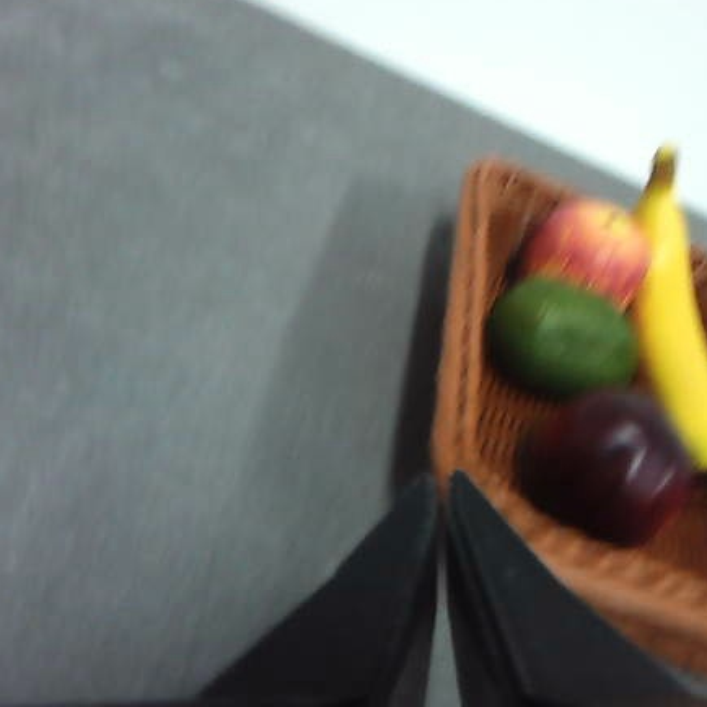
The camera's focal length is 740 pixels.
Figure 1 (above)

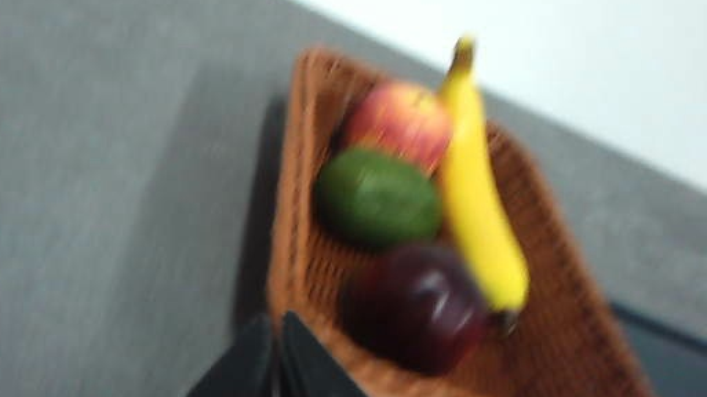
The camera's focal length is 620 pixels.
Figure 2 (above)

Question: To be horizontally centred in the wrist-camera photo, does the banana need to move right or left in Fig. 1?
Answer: left

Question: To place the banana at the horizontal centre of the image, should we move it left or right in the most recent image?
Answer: left

